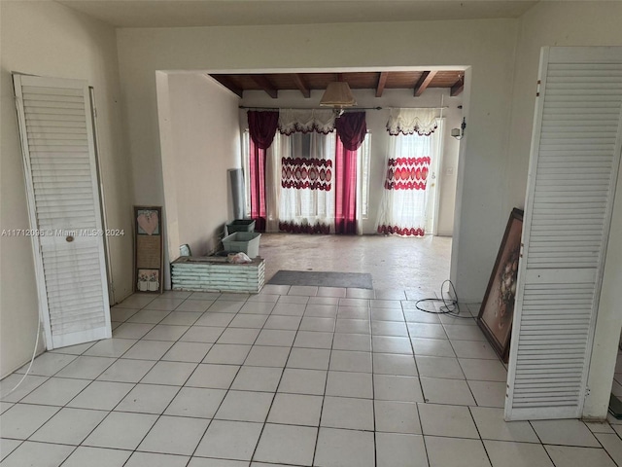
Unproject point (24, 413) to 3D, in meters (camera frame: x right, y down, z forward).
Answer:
(-1.57, 0.98, 2.14)

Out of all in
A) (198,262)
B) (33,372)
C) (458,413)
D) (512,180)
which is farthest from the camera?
(198,262)

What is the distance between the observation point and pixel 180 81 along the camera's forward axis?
14.7 ft

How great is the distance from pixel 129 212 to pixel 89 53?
1.42m

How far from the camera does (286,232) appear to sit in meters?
7.27

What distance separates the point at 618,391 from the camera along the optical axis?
93.3 inches

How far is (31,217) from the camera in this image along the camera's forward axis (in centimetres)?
259

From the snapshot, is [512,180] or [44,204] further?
[512,180]

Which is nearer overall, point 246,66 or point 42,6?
point 42,6

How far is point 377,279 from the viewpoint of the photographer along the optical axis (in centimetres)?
452

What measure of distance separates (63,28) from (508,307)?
388cm

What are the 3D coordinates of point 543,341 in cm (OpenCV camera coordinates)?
(118, 55, 197)

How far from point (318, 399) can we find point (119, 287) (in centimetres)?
241

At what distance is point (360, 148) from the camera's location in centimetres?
681

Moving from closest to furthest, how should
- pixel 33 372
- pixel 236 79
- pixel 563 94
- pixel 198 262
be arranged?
pixel 563 94 < pixel 33 372 < pixel 198 262 < pixel 236 79

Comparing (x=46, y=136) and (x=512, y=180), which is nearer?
(x=46, y=136)

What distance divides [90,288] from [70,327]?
1.04 feet

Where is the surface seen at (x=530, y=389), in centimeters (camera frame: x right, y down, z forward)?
(114, 81, 204)

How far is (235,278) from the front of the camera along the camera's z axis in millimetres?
3949

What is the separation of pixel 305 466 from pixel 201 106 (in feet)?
15.1

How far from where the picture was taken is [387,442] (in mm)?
1929

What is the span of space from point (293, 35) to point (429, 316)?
275 centimetres

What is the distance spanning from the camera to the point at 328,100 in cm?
437
